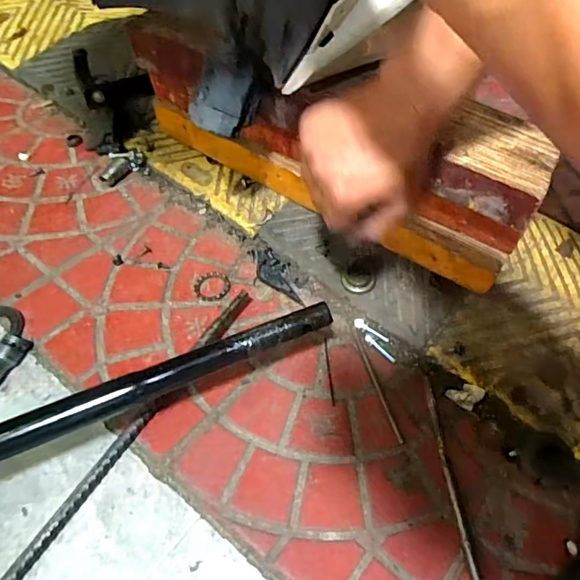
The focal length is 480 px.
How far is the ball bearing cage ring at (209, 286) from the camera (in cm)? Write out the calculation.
Endpoints: (193, 286), (231, 286)
Actual size ≈ 4.3 cm
Size in the image = 231 − 193 = 38 px
Distance = focal length × actual size / size in the image = 480 × 4.3 / 38 = 54.3 cm
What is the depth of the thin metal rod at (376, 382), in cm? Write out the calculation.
Endpoints: (355, 334), (402, 445)
Actual size ≈ 12.6 cm
Size in the image = √((402 − 355)² + (445 − 334)²) = 121 px
Distance = focal length × actual size / size in the image = 480 × 12.6 / 121 = 50.0 cm
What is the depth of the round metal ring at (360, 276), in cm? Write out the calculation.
Endpoints: (341, 278), (376, 278)
Actual size ≈ 4.1 cm
Size in the image = 376 − 341 = 35 px
Distance = focal length × actual size / size in the image = 480 × 4.1 / 35 = 56.2 cm
